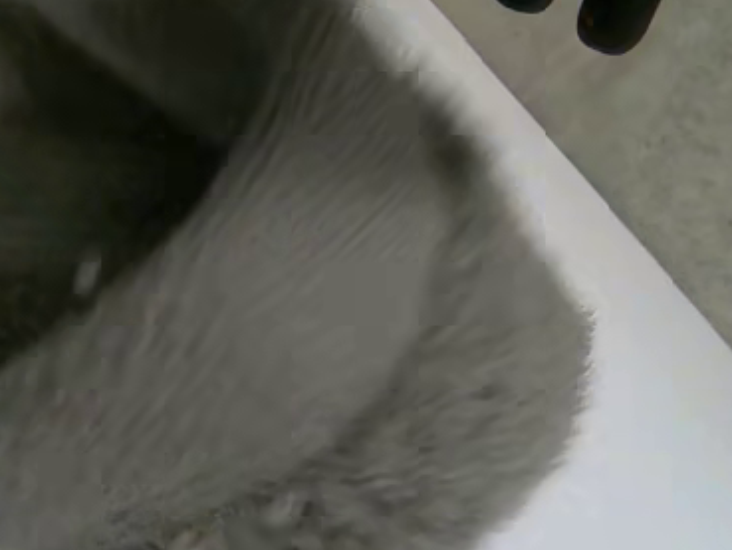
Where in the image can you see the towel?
[254,410]

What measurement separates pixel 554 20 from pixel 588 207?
17.0 cm

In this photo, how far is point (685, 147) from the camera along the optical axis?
25.35 inches

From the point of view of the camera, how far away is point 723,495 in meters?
0.445

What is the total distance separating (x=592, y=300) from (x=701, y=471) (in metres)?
0.111

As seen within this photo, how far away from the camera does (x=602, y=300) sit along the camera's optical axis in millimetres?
506

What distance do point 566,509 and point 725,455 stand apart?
20.4cm

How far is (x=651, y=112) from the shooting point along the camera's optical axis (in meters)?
0.651

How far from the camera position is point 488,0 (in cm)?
69.8

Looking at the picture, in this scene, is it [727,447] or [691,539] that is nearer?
[691,539]

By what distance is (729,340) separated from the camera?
0.654 meters

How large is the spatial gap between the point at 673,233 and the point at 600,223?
7.9 centimetres

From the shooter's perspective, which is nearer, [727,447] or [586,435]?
[586,435]

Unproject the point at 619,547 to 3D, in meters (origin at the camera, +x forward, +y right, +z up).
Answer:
(0.339, 0.103, -0.111)

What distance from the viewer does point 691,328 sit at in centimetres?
61.0

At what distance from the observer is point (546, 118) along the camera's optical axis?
694 millimetres

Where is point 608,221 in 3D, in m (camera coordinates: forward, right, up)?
(0.648, 0.193, 0.044)
